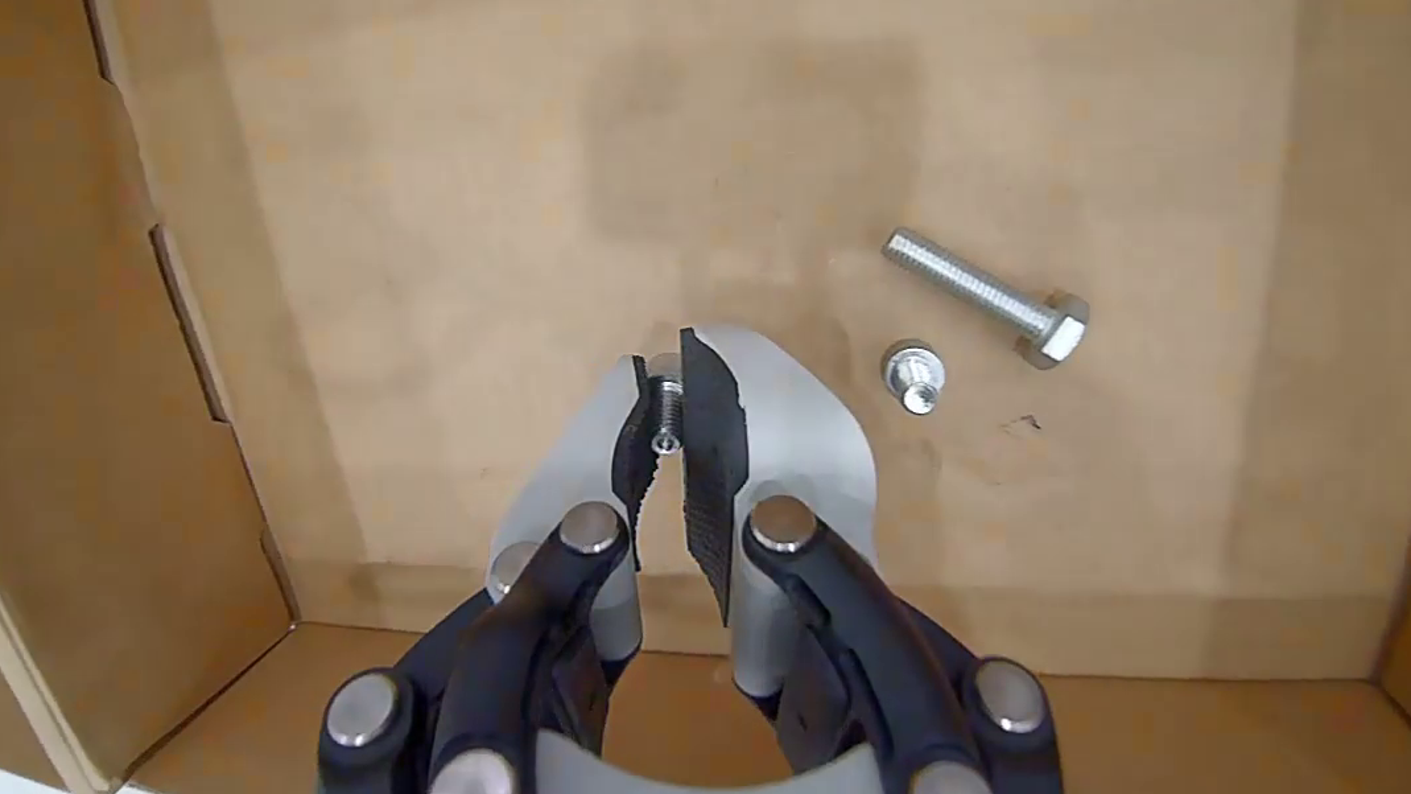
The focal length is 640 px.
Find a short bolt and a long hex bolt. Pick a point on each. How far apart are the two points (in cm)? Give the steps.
Short bolt: at (911, 378), depth ≈ 13.2 cm
Long hex bolt: at (989, 299), depth ≈ 12.1 cm
Difference in the image plane ≈ 2.0 cm
Depth difference = 13.2 - 12.1 = 1.1 cm
Distance = √(difference in the image plane² + depth difference²) = √(2.0² + 1.1²) = 2.3 cm
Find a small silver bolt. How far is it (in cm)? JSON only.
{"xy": [667, 412], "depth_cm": 12.3}
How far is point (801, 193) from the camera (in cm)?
13.1
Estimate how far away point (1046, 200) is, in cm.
12.1
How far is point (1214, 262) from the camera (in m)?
0.117
